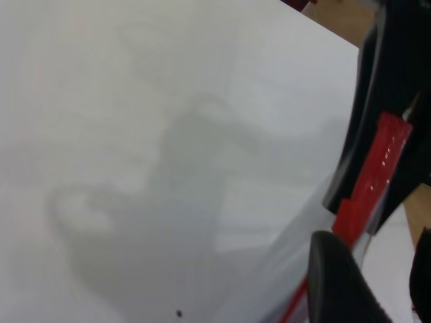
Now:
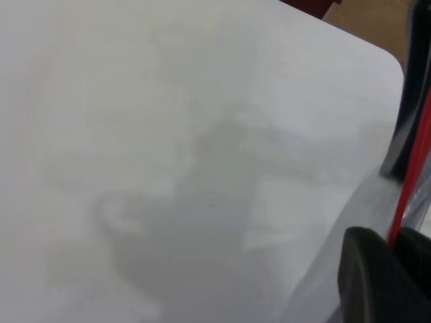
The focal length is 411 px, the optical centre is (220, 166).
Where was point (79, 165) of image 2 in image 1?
[20, 139]
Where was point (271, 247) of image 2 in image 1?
[223, 237]
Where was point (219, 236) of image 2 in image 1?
[170, 223]
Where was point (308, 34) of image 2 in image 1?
[274, 30]
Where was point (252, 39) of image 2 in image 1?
[217, 29]
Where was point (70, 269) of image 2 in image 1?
[1, 249]
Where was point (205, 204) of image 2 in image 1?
[157, 190]
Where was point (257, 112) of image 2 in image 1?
[218, 101]
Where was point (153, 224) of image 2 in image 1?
[98, 207]
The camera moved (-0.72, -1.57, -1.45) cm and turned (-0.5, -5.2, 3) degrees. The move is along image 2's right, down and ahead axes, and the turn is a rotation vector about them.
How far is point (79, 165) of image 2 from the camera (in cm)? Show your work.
In image 1: (20, 139)
Lens distortion: small
With the camera's turn undone = (20, 139) rotated by (0.5, 5.2, -3) degrees = (63, 146)
Parallax in y = 146 − 165 = -19 px
Pixels from centre = 146 − 166 = -20 px
Depth = (focal length × move down − pixels from centre × move ahead) ÷ parallax = (411 × (-1.57) − (-20) × (-1.45)) ÷ (-19) = (-645.27 − 29) ÷ (-19) = -674.27 ÷ (-19) = 35.5 cm
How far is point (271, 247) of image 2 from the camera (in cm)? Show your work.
In image 1: (223, 237)
Lens distortion: small
With the camera's turn undone = (223, 237) rotated by (0.5, 5.2, -3) degrees = (264, 232)
Parallax in y = 232 − 247 = -15 px
Pixels from centre = 232 − 166 = 66 px
Depth = (focal length × move down − pixels from centre × move ahead) ÷ parallax = (411 × (-1.57) − 66 × (-1.45)) ÷ (-15) = (-645.27 − (-95.7)) ÷ (-15) = -549.57 ÷ (-15) = 36.6 cm
